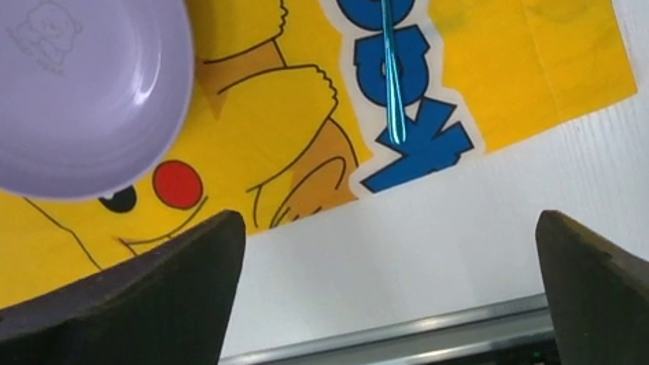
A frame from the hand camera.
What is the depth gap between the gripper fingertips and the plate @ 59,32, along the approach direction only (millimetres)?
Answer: 171 mm.
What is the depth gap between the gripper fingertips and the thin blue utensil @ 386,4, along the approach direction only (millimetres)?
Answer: 169 mm.
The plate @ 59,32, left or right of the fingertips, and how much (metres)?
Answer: Left 0.195 m.
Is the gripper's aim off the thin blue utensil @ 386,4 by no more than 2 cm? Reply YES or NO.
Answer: NO.
